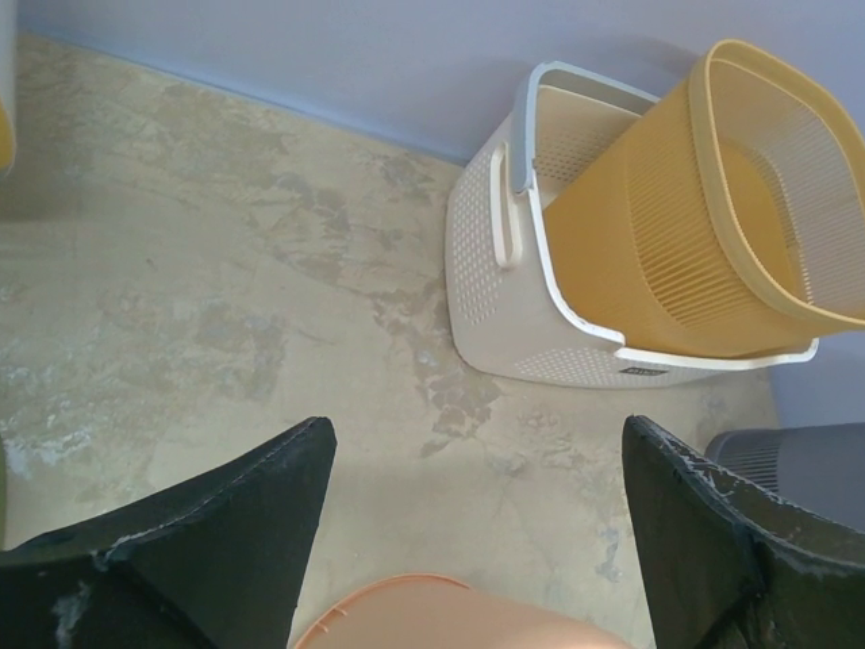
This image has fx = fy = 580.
How much do the fingers need to go left or right to get in line with the yellow basket at (722, 233)? No need to be exact. Spell it out.
right by one hundred fifty-nine millimetres

Based on this wrist cam shot, is the white basket at (523, 338) left of where the TCP is now?
no

How far forward, along the gripper's axis, is the white basket at (523, 338) from the tips of the jaws? No need to be exact. Spell it out.
two hundred sixty millimetres

